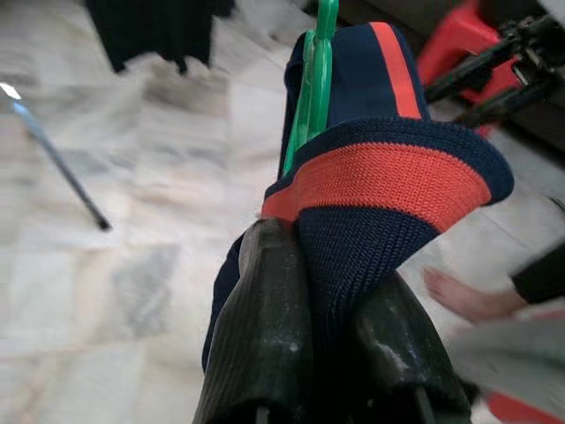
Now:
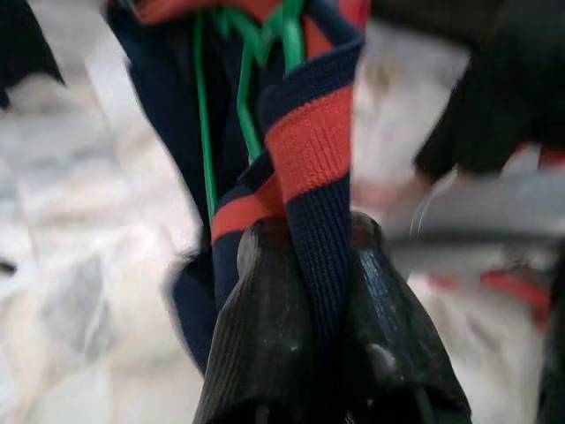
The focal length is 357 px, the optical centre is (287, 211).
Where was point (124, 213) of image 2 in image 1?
[214, 216]
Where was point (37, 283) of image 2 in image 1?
[121, 247]
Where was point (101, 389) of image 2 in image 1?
[135, 368]
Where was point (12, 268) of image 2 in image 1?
[107, 227]
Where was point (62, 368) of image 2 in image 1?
[110, 333]
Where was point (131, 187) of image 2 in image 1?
[228, 196]
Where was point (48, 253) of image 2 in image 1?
[139, 226]
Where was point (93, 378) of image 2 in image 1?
[132, 354]
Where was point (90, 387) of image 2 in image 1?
[126, 362]
